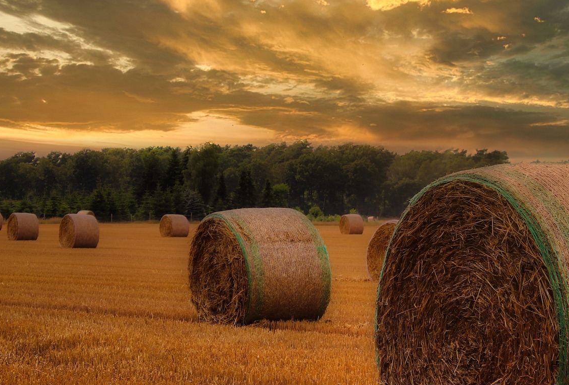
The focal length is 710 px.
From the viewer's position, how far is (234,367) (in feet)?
26.1

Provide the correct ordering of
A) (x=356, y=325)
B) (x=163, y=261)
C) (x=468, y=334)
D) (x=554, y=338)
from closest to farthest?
(x=554, y=338)
(x=468, y=334)
(x=356, y=325)
(x=163, y=261)

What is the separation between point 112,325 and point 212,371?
11.9 ft

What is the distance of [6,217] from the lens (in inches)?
2631

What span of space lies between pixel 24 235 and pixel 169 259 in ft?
44.8

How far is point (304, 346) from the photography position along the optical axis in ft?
31.5

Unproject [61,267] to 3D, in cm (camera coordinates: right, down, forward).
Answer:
(-688, 231, 2229)

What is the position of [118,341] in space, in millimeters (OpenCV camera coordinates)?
(-2199, 1978, 9560)

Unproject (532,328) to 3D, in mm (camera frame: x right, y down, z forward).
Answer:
(1696, 929, 4840)

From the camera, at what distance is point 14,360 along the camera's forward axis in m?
8.48

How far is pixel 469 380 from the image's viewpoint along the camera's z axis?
17.5 feet

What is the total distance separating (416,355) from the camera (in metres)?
5.85

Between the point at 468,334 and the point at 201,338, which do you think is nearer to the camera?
the point at 468,334

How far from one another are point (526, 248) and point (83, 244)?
29987mm

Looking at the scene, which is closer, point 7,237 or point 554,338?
point 554,338

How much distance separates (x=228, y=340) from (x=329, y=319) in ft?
9.57

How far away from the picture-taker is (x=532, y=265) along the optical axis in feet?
15.9

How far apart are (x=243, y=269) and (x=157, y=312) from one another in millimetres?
2098

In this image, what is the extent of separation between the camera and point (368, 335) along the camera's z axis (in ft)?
34.9

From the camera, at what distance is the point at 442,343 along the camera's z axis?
5.67 meters

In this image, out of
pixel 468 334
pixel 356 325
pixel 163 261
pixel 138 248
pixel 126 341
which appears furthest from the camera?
pixel 138 248

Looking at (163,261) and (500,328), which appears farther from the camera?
(163,261)

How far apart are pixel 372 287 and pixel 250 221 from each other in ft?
21.1
